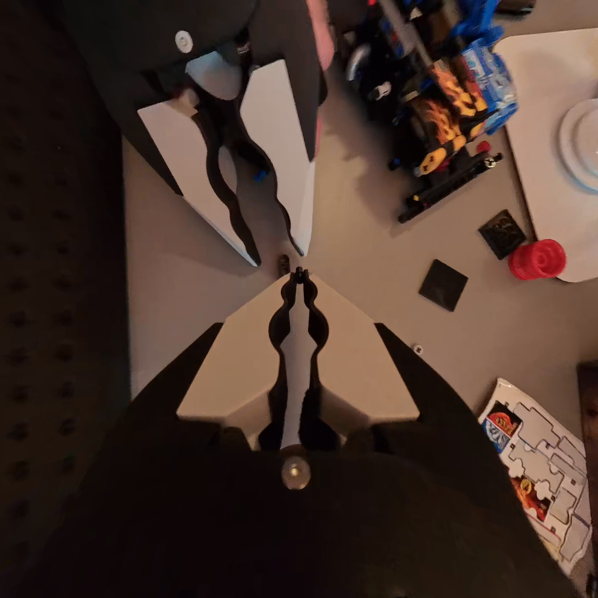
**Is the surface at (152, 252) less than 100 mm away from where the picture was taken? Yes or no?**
No.

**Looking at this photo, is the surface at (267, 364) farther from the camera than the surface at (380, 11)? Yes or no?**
No.

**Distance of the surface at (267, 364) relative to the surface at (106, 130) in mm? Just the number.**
206

